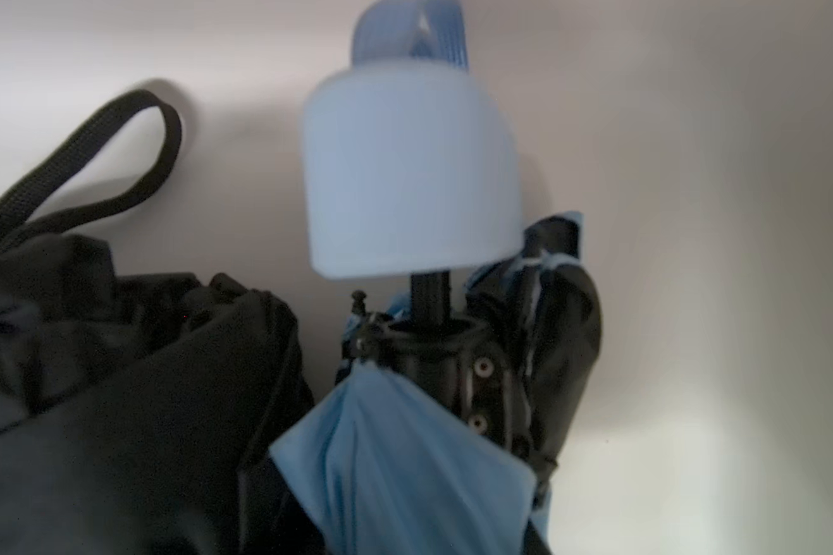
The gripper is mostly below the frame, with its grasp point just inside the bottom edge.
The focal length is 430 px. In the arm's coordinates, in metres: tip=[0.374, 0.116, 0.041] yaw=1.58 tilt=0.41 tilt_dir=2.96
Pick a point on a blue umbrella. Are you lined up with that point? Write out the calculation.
Blue umbrella: at (401, 499)
Going straight down, the gripper lands at: (421, 526)
Offset right in the picture ≈ -0.006 m
Offset up in the picture ≈ 0.020 m
Picture right, in the arm's axes = (cos(yaw), sin(yaw)) = (cos(1.58), sin(1.58)) = (-0.009, 1.000)
Picture up, in the arm's axes = (-sin(yaw), cos(yaw)) = (-1.000, -0.009)
Move = offset right × picture right + offset up × picture up = -0.006 × (-0.009, 1.000) + 0.020 × (-1.000, -0.009) = (-0.020, -0.006) m
Goal = tip + move = (0.374, 0.116) + (-0.020, -0.006) = (0.354, 0.110) m
Distance to move = √((-0.020)² + (-0.006)²) = 0.021 m
Lined up (within 0.02 m)? 0.021 ≥ 0.02, so no
